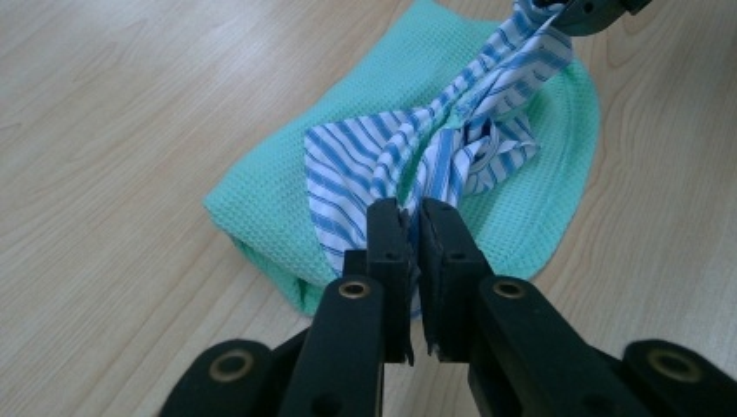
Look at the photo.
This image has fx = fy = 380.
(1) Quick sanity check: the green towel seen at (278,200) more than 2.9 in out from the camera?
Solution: yes
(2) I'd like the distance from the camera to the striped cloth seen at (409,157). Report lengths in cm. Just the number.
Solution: 15.8
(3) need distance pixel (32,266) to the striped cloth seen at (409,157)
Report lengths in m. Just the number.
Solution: 0.182
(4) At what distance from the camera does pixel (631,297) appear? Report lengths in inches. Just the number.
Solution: 5.8
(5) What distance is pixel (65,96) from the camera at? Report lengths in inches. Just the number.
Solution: 8.8
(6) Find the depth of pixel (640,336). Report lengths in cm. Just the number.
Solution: 14.1
